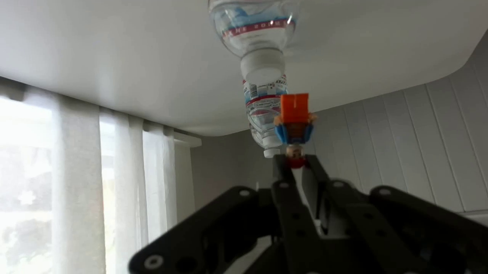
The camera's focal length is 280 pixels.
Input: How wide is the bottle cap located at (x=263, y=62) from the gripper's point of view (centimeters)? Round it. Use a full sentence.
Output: A gripper closing on the bottle cap located at (x=263, y=62) needs an opening of about 3 centimeters.
